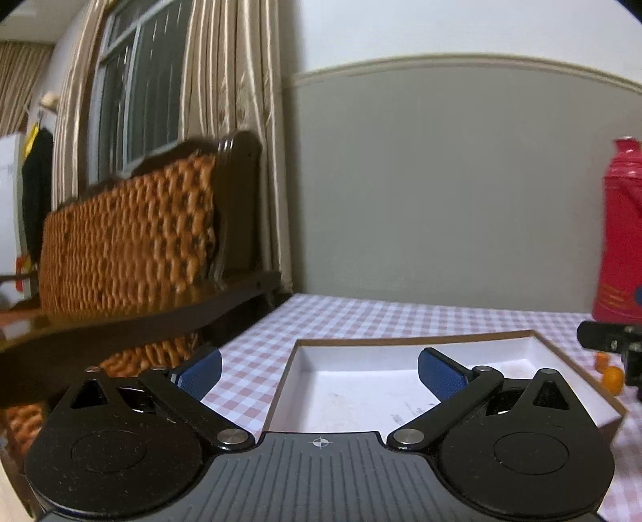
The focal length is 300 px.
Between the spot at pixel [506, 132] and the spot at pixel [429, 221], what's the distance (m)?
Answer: roughly 0.273 metres
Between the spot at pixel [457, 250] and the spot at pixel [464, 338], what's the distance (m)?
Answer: roughly 0.302 metres
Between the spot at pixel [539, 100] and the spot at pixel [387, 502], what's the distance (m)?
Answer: roughly 0.742 metres
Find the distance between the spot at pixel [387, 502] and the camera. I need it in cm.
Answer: roughly 4.1 centimetres
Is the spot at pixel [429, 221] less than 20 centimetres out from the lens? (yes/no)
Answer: no
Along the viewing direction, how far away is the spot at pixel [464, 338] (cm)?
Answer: roughly 35.0 centimetres
